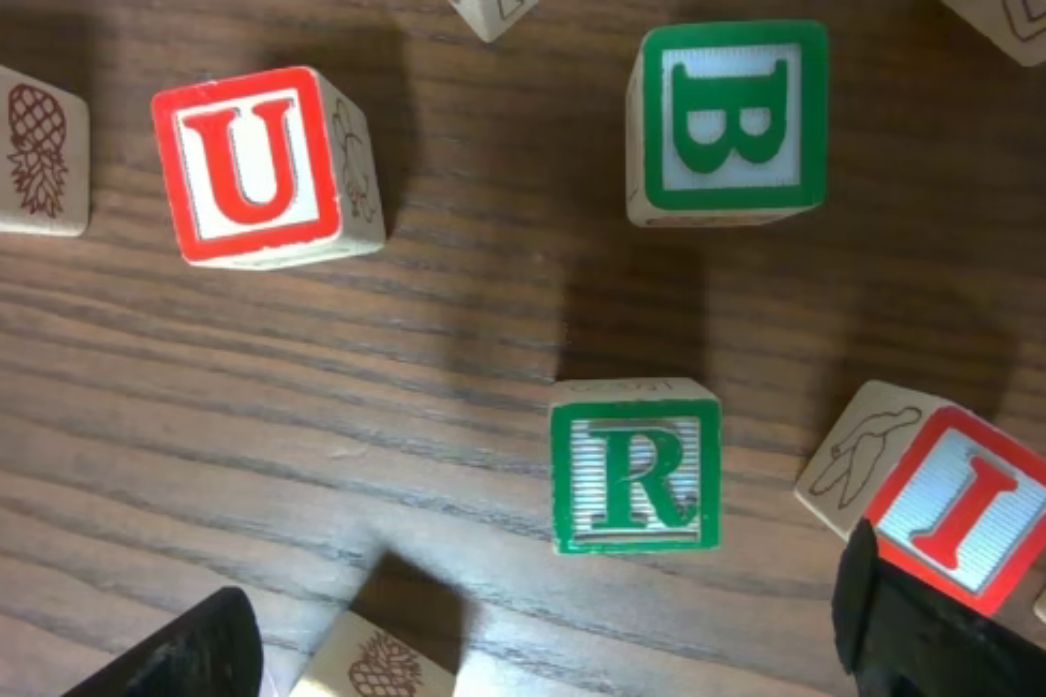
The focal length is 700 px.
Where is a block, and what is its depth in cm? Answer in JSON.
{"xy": [264, 140], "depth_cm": 11.8}
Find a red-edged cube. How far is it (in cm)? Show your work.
Location: (974, 502)
Endpoints: (896, 465), (1036, 553)
Apparent size = √((1036 − 896)² + (553 − 465)²) = 165 px
Real size ≈ 2.9 cm
Distance from the camera = focal length × real size ÷ apparent size = 700 × 2.9 ÷ 165 = 12.3 cm
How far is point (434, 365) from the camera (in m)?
0.152
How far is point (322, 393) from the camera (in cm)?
15.4
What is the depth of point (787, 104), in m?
0.114
